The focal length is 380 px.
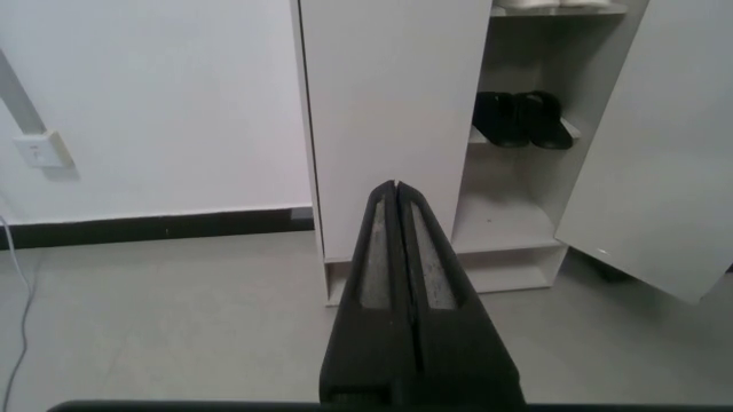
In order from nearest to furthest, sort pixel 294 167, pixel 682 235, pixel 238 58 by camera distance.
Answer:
pixel 682 235 < pixel 238 58 < pixel 294 167

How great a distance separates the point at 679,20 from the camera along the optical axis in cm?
48.5

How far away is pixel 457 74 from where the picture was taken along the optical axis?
20.29 inches

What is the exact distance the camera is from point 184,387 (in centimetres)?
67.8

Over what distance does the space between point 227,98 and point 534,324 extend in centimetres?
79.5

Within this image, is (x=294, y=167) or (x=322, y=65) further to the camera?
(x=294, y=167)

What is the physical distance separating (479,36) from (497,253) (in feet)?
1.777

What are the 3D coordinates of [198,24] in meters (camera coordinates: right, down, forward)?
(-0.308, -0.346, 0.690)

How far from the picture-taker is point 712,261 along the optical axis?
0.571 m

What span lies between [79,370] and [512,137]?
0.907m

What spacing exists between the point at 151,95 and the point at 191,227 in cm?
33.8

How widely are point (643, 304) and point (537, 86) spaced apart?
0.536 m

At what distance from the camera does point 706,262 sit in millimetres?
579

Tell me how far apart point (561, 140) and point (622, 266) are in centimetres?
26.5

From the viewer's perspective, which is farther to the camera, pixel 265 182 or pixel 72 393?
pixel 265 182

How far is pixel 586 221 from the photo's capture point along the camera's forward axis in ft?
2.269

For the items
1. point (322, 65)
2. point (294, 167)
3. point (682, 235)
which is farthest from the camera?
point (294, 167)

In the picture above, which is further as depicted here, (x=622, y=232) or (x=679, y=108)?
(x=622, y=232)

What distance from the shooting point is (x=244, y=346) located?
73.8cm

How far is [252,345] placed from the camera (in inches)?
29.14

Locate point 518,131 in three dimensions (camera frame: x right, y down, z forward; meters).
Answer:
(0.276, -0.142, 0.665)

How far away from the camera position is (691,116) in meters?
0.517

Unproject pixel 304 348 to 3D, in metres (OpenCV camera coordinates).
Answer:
(-0.119, 0.272, 0.735)
